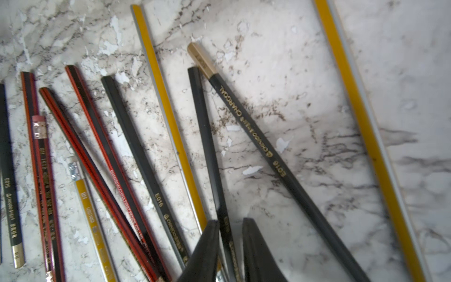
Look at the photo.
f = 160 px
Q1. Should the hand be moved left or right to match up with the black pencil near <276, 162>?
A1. right

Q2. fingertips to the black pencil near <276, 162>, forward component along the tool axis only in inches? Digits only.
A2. 0.4

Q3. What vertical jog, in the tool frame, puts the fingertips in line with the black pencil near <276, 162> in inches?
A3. up 1.5

